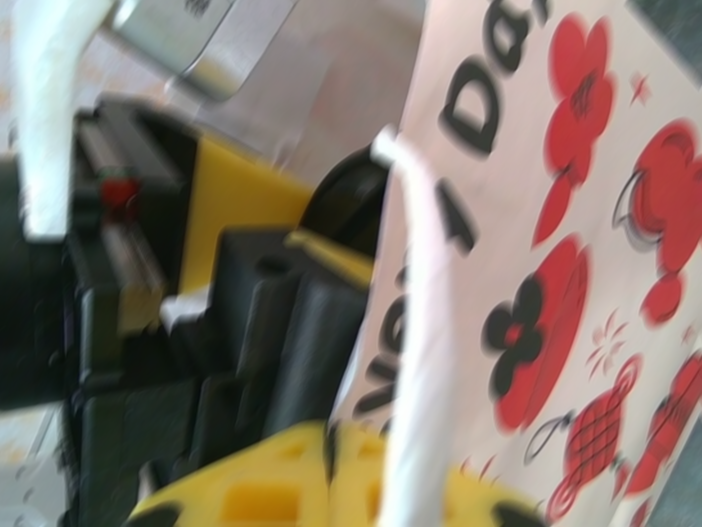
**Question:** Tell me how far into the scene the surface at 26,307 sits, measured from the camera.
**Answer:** 9cm

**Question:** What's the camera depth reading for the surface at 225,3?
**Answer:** 9cm

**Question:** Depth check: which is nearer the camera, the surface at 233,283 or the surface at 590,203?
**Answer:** the surface at 233,283

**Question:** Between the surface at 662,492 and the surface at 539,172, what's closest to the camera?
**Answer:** the surface at 539,172

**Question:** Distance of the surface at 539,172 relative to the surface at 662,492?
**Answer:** 25cm

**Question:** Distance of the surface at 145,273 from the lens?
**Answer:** 8cm

